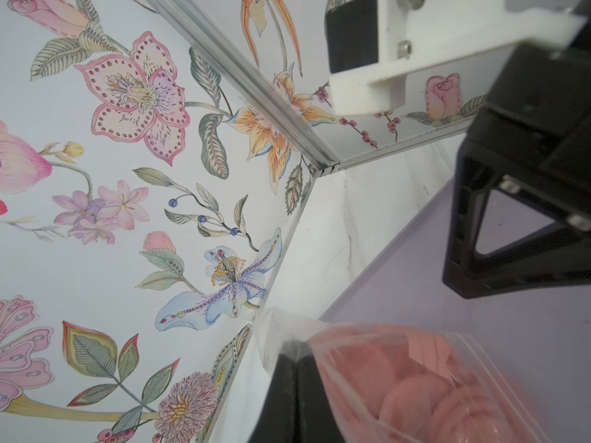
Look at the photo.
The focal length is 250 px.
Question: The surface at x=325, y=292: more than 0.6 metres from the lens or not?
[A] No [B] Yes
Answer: A

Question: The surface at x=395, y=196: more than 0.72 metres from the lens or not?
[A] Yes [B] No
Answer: B

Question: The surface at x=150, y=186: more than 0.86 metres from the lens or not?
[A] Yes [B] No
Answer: B

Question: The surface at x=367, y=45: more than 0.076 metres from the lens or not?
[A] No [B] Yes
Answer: B

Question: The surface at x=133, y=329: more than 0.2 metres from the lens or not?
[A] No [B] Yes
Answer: B

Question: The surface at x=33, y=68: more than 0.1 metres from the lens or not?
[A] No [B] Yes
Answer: B

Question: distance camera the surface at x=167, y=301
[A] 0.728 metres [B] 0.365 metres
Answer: B

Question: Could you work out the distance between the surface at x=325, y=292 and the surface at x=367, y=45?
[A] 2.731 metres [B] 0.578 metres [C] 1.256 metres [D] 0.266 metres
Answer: D

